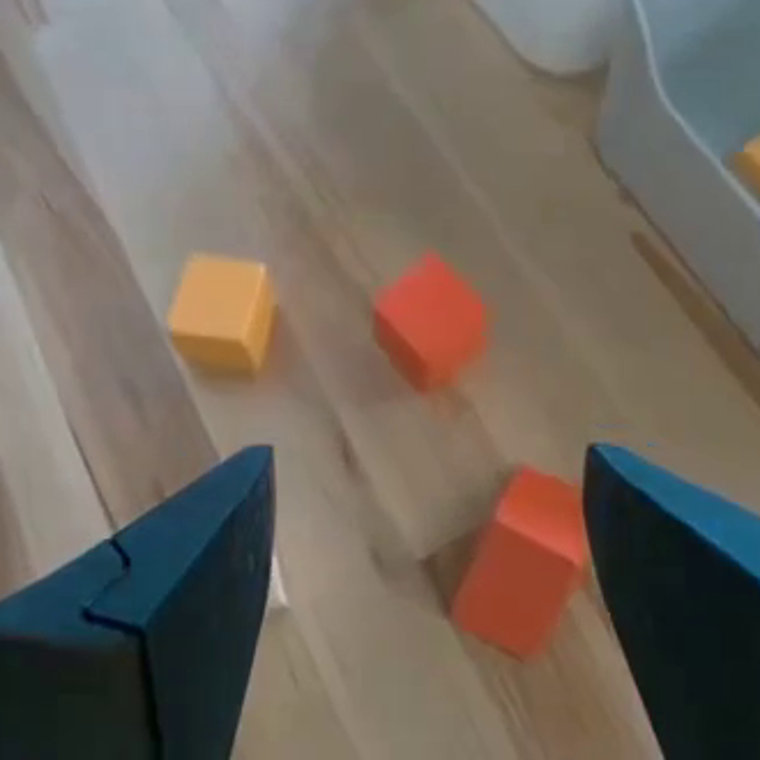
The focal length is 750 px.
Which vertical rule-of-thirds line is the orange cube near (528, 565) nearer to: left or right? right
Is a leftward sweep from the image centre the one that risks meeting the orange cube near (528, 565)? no
